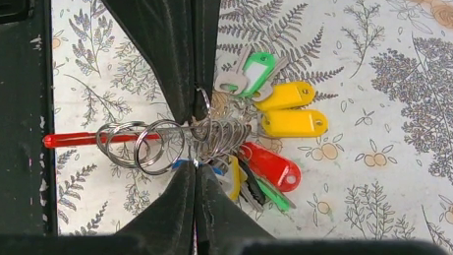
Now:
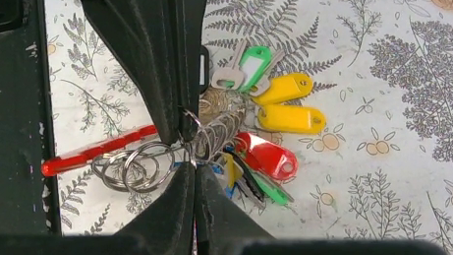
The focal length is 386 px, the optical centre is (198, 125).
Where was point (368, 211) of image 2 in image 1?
[363, 221]
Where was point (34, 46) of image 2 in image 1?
[39, 39]
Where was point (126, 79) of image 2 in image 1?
[129, 77]
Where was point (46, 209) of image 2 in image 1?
[43, 203]
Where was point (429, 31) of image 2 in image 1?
[431, 48]
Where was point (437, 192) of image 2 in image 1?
[432, 206]
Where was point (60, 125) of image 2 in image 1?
[61, 120]
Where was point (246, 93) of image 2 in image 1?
[248, 98]
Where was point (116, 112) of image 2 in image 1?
[118, 110]
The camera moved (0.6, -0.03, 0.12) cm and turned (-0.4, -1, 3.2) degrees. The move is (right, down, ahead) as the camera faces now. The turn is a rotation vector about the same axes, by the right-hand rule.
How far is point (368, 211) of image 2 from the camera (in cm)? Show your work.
In image 1: (363, 221)
Lens distortion: small
Without the rotation = (363, 221) rotated by (0.4, 1, -3.2) degrees = (376, 209)
Parallax in x = 376 - 368 = 8 px, too small to triangulate
Depth ≈ 25.3 cm
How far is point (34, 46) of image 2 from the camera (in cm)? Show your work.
In image 1: (39, 39)
Lens distortion: small
Without the rotation = (39, 39) rotated by (0.4, 1, -3.2) degrees = (42, 46)
Parallax in x = 42 - 34 = 8 px, too small to triangulate
Depth ≈ 32.0 cm
